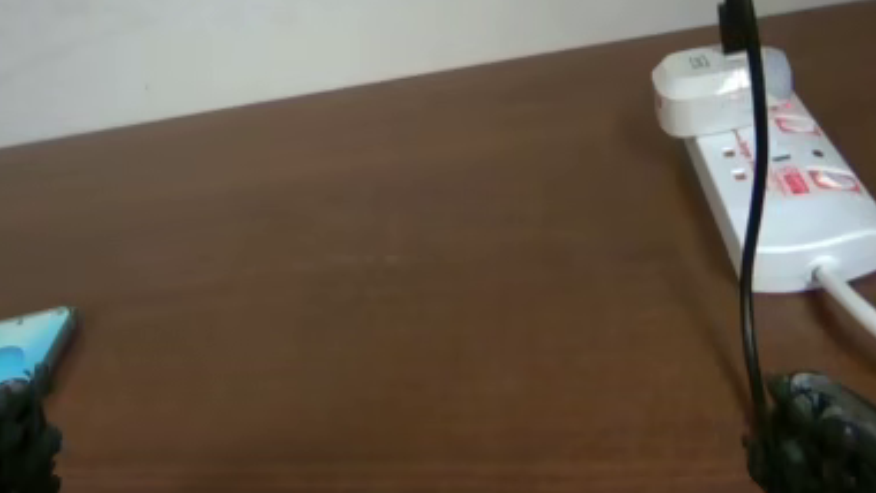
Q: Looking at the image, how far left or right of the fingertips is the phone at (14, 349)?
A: Left by 22.2 centimetres.
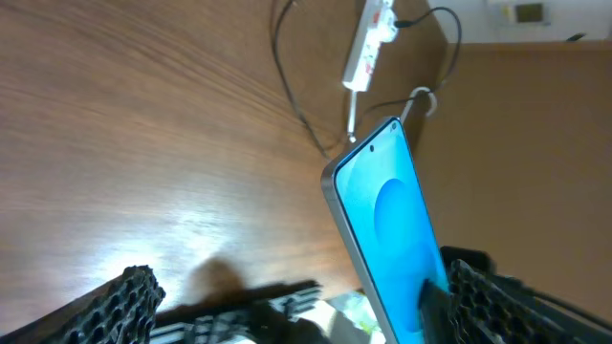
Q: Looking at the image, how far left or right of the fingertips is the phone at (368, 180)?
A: Right by 3.2 centimetres.
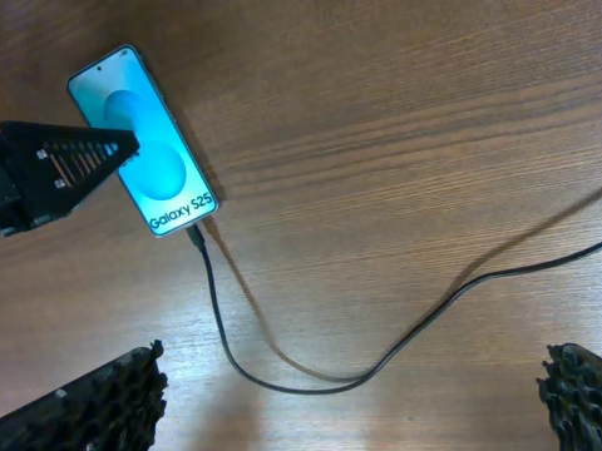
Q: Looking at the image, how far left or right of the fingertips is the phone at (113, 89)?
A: Left by 20.0 centimetres.
